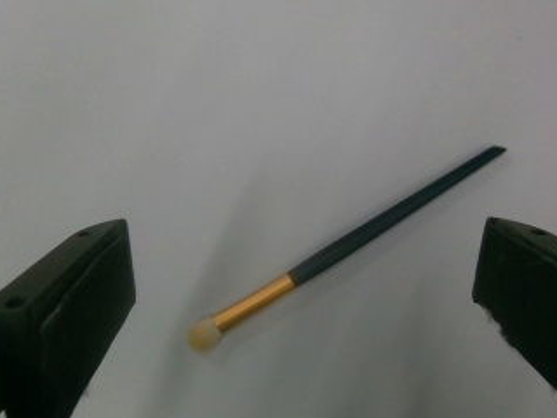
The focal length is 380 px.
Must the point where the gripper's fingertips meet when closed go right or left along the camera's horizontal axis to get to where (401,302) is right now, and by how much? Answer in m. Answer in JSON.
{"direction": "right", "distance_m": 0.045}

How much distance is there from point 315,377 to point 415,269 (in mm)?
61

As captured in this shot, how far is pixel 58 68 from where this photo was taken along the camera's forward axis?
0.560 ft

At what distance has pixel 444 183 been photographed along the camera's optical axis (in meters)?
0.17

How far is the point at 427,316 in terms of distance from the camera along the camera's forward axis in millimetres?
160

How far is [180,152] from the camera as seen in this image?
167 mm

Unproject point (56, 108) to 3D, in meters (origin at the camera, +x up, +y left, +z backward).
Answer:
(0.046, 0.102, -0.168)

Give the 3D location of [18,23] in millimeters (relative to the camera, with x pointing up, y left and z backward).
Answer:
(88, 124, -173)

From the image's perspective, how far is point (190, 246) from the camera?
0.16 metres

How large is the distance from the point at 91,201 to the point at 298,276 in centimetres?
9.7

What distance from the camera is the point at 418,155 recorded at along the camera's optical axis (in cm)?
16.8

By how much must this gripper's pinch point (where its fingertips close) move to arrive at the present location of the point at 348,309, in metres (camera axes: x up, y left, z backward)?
(-0.035, -0.023, -0.047)

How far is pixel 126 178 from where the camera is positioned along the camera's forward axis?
0.17 meters

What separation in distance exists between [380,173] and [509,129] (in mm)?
61

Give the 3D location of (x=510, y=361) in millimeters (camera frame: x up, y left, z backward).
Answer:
(-63, -96, -158)

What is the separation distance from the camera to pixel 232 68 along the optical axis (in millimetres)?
172

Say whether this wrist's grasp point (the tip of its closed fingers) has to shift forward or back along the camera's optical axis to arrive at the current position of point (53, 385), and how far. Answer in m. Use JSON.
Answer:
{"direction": "back", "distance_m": 0.051}

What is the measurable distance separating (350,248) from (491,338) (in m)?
0.07

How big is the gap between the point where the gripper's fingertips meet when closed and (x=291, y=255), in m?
0.05

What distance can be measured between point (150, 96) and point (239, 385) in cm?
13.2

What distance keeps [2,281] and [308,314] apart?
13.4 centimetres

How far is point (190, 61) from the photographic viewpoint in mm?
172
